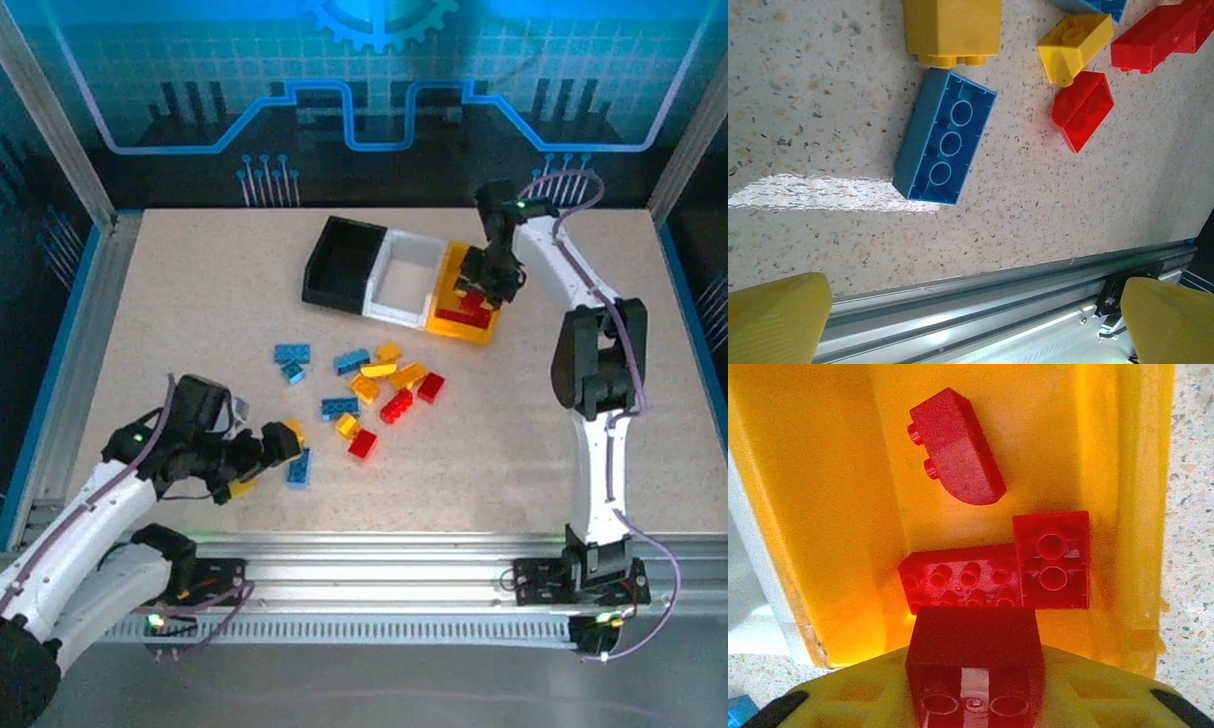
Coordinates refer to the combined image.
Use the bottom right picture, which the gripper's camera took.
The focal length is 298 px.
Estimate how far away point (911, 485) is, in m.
0.160
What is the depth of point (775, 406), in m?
0.094
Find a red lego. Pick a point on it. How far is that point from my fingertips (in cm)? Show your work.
Where the fingertips would meet: at (976, 659), depth ≈ 9.3 cm
Red lego: at (975, 645), depth ≈ 7.4 cm
Ahead = object depth - fingertip depth = 7.4 - 9.3 = -1.9 cm
Right of the fingertips ≈ -0.1 cm
Down from the fingertips ≈ -1.1 cm
Straight-line distance = √(ahead² + right² + down²) = √((-1.9)² + (-0.1)² + (-1.1)²) = 2.2 cm
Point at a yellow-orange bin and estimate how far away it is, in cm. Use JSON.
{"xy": [820, 516], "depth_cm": 11.1}
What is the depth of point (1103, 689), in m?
0.069
